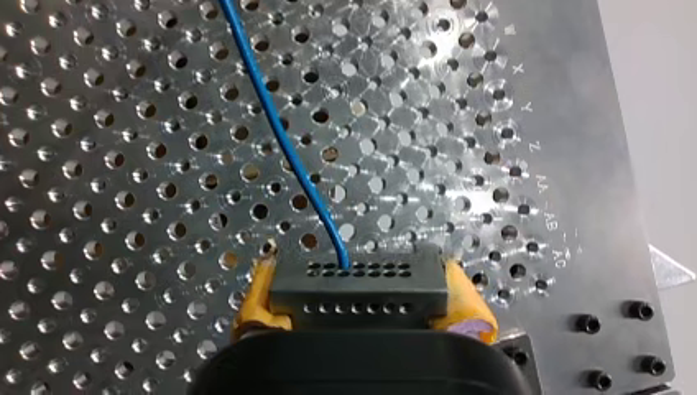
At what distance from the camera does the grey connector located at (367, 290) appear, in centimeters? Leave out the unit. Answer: 11.0
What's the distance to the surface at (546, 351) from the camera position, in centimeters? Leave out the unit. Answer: 25.7
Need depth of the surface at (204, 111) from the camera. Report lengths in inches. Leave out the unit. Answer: 9.4
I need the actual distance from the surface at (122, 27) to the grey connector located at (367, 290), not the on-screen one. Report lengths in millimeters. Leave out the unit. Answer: 198
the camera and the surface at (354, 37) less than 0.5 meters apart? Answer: Yes.
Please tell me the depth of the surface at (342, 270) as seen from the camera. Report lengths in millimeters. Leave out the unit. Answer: 117
